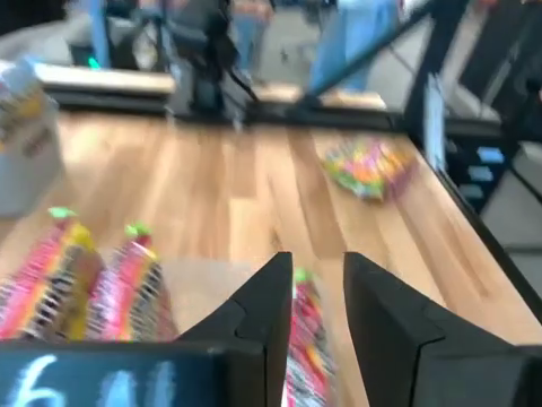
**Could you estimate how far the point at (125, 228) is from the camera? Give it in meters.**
about 0.408 meters

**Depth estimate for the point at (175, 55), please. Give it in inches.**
about 22.3 inches

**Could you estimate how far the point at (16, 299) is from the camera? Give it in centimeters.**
about 20.4 centimeters

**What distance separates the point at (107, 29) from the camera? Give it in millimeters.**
about 1539 millimeters

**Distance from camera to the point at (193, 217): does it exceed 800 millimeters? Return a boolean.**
false

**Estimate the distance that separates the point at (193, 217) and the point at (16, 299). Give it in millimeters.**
about 235 millimeters

